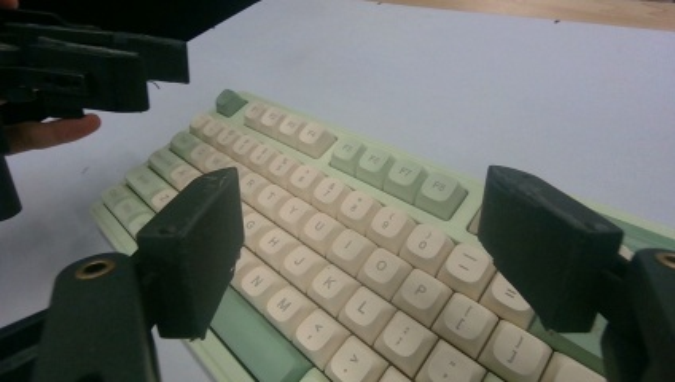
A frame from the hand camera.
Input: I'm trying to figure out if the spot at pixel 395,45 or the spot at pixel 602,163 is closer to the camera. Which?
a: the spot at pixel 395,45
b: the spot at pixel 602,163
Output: b
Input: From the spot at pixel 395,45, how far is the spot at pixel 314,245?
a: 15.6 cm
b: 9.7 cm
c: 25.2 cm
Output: c
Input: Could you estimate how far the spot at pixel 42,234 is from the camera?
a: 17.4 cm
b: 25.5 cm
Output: b
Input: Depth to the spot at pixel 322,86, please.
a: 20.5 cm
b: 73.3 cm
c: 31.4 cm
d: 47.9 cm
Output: c
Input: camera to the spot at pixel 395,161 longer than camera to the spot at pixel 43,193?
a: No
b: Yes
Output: a
